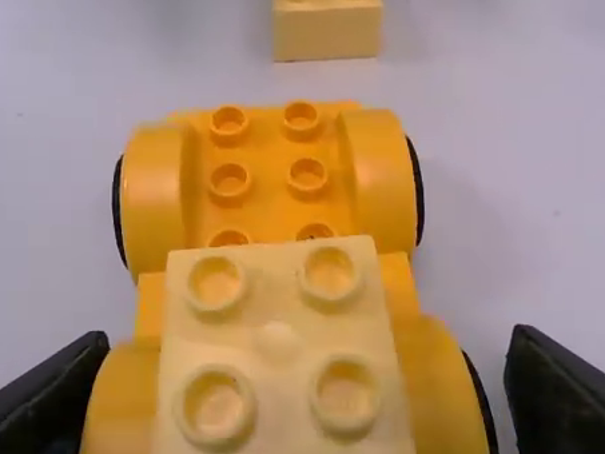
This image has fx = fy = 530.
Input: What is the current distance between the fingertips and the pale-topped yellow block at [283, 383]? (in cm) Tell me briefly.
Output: The distance separating the pale-topped yellow block at [283, 383] from the fingertips is 3.1cm.
